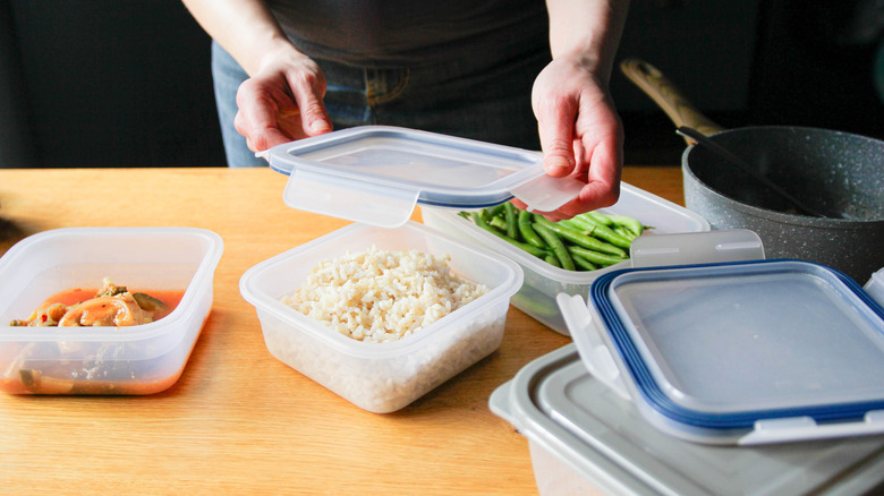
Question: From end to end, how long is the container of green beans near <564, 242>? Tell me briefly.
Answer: 0.205 meters, roughly.

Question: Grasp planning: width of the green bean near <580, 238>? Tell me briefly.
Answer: roughly 0.009 meters

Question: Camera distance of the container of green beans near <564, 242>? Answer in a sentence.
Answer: It's roughly 0.653 meters from the lens.

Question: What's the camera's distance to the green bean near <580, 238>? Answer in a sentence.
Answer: I'd say 0.637 meters.

